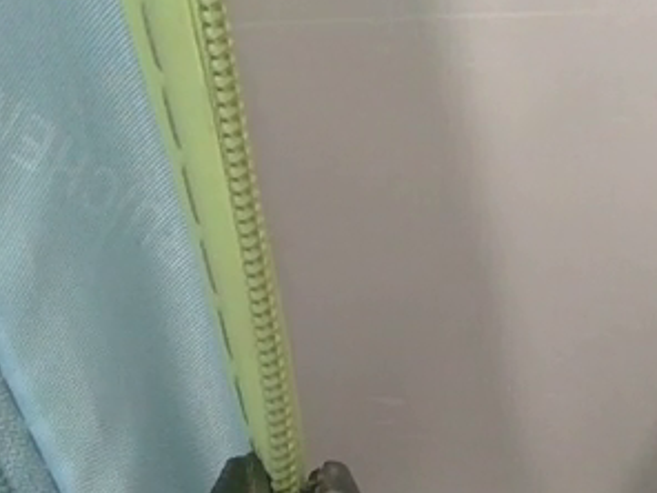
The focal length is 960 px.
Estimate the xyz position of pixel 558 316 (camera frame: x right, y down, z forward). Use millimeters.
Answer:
(66, 21, 279)

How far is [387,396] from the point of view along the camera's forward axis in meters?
0.32

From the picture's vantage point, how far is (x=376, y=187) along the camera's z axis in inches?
10.28

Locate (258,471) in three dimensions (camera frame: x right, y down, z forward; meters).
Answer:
(-0.009, 0.031, 0.128)

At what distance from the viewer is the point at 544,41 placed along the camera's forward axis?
0.22 m

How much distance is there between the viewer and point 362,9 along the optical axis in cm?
22.8

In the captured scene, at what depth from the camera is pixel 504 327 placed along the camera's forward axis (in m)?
0.29

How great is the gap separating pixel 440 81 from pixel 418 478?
0.17 m

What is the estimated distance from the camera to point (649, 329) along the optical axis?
0.28 metres

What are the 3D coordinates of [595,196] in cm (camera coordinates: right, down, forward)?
(6.8, -1.2, 24.8)

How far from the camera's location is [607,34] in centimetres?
21.9

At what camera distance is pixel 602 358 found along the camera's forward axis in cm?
28.6

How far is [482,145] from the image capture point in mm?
245
